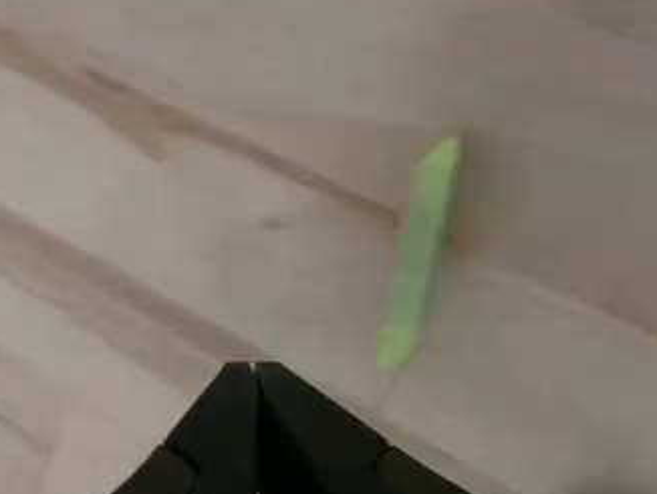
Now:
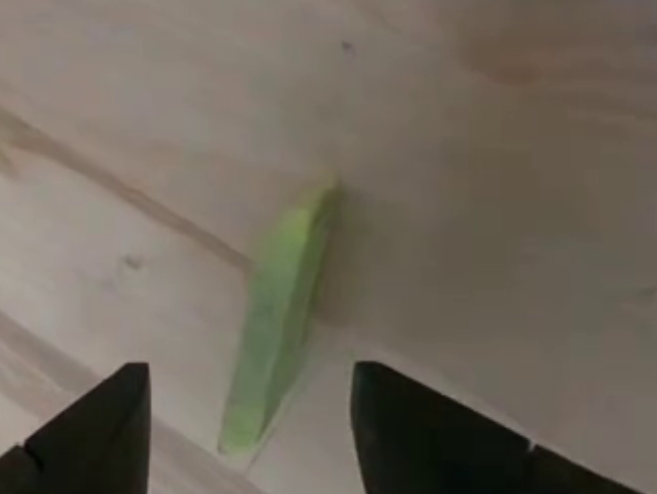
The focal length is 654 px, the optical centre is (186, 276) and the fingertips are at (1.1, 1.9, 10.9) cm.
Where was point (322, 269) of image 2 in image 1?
[452, 209]
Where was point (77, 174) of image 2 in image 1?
[222, 149]
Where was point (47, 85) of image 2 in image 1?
[196, 74]
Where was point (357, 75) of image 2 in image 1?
[478, 40]
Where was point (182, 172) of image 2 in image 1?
[319, 138]
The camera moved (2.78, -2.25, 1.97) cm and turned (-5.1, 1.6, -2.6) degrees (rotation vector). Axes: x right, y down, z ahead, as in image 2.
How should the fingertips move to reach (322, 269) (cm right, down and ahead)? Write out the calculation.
Same point in image 1: (452, 209)
Lens distortion: small
With the camera's turn undone = (452, 209) rotated by (5.1, -1.6, 2.6) degrees = (438, 162)
Disparity in x = 438 - 322 = 116 px
Pixels from centre = 438 - 186 = 252 px
Depth = (focal length * move right - pixels from centre * move ahead) / disparity = (654 * 2.78 - 252 * 1.97) / 116 = (1818.12 - 496.44) / 116 = 1321.68 / 116 = 11.4 cm
Right of the camera = (x - centre x) * depth / focal length = (322 - 186) * 11.4 / 654 = 2.4 cm
Down from the camera = (y - centre y) * depth / focal length = (269 - 276) * 11.4 / 654 = -0.1 cm
Offset = (right, down, depth) - fingertips = (2.4, -0.1, 11.4) - (1.1, 1.9, 10.9) = (1.3, -2.0, 0.5) cm
Is that point where the fingertips would close? maybe
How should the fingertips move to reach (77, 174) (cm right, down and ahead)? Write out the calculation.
Same point in image 1: (222, 149)
Lens distortion: small
With the camera's turn undone = (222, 149) rotated by (5.1, -1.6, 2.6) degrees = (211, 89)
Disparity in x = 211 - 77 = 134 px
Pixels from centre = 211 - 186 = 25 px
Depth = (focal length * move right - pixels from centre * move ahead) / disparity = (654 * 2.78 - 25 * 1.97) / 134 = (1818.12 - 49.25) / 134 = 1768.87 / 134 = 13.2 cm
Right of the camera = (x - centre x) * depth / focal length = (77 - 186) * 13.2 / 654 = -2.2 cm
Down from the camera = (y - centre y) * depth / focal length = (174 - 276) * 13.2 / 654 = -2.1 cm
Offset = (right, down, depth) - fingertips = (-2.2, -2.1, 13.2) - (1.1, 1.9, 10.9) = (-3.3, -4.0, 2.3) cm
Is that point where the fingertips would close? no
